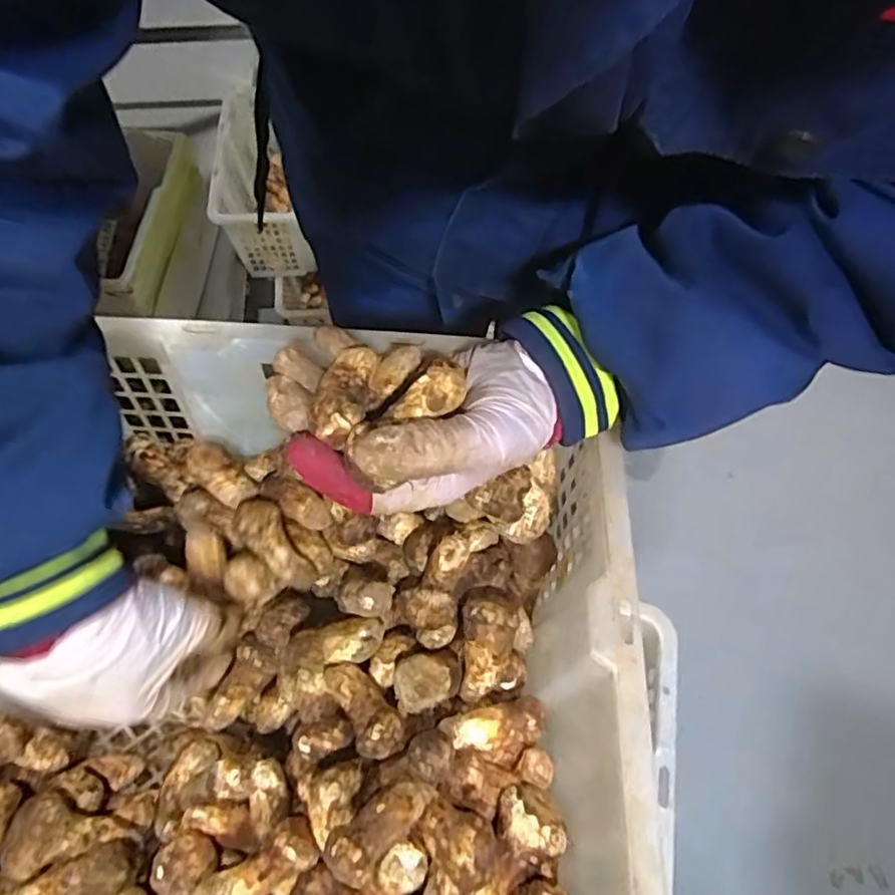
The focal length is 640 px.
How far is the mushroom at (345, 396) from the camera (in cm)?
29.2
